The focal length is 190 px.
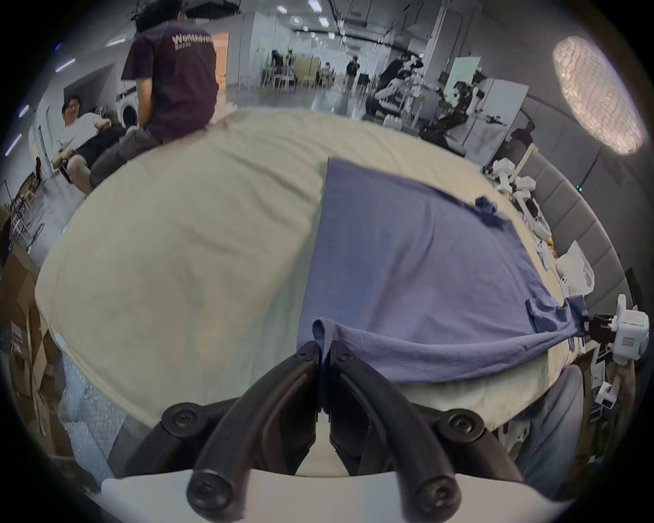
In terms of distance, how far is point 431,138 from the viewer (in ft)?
6.468

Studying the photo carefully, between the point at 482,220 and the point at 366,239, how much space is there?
1.308ft

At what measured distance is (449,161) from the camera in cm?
69.9

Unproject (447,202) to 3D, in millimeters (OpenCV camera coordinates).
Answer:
(304, -151, 412)

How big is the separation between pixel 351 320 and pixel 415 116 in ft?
14.053

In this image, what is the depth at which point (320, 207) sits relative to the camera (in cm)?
30.9

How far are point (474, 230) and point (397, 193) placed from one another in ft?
0.709

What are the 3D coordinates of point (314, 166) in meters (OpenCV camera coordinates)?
(-0.028, -0.210, 0.390)

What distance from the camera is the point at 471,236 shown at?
35.5 centimetres

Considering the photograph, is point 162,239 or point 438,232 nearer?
point 162,239

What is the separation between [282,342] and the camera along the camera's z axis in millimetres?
186

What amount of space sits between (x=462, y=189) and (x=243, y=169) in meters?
0.653

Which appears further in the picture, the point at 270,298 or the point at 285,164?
the point at 285,164

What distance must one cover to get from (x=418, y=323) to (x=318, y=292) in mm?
133

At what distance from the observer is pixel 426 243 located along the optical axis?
305 mm

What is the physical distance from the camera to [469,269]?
29.6 centimetres

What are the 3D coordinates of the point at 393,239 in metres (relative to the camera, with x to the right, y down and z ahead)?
(0.105, -0.035, 0.293)

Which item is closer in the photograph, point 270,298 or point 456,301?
point 270,298

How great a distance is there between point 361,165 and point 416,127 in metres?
3.771

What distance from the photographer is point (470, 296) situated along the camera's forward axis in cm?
26.3

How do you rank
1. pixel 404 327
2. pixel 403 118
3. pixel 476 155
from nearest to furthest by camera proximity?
pixel 404 327
pixel 476 155
pixel 403 118

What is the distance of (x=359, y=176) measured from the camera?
39.0 cm

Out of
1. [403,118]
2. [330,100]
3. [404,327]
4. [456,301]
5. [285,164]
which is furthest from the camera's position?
[330,100]
